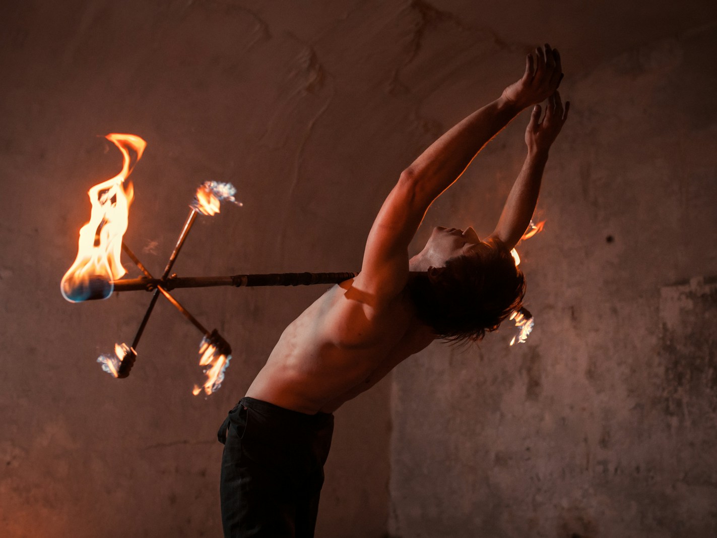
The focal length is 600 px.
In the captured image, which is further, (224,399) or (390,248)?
(224,399)

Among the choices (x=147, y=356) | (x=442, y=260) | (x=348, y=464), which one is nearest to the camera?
(x=442, y=260)

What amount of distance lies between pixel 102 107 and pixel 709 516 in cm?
356

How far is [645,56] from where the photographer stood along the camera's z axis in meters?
3.58

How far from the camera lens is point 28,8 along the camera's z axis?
7.80ft

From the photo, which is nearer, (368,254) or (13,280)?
(368,254)

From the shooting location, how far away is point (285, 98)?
3382 millimetres

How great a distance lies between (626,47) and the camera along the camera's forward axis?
363 cm

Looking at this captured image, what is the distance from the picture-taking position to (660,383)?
324 cm

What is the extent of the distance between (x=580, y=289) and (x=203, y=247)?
2244 millimetres

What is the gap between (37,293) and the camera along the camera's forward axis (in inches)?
109

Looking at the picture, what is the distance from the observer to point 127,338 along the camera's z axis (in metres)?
3.05

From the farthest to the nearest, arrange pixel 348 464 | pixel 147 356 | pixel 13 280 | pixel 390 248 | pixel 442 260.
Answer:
pixel 348 464
pixel 147 356
pixel 13 280
pixel 442 260
pixel 390 248

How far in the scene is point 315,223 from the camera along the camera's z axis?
13.2 feet

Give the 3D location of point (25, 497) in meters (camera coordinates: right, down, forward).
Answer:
(-1.49, 1.03, 2.69)

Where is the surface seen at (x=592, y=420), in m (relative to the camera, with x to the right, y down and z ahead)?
(1.34, 0.87, 3.44)

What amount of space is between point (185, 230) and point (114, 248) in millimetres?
155

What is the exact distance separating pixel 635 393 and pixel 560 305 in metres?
0.67

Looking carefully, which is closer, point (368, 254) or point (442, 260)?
point (368, 254)

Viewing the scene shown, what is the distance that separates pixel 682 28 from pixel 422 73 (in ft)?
4.85

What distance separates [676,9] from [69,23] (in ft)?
10.0

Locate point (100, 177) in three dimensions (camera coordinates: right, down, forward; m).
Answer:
(-1.27, -0.45, 2.94)

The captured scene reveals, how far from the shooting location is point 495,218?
4.08 metres
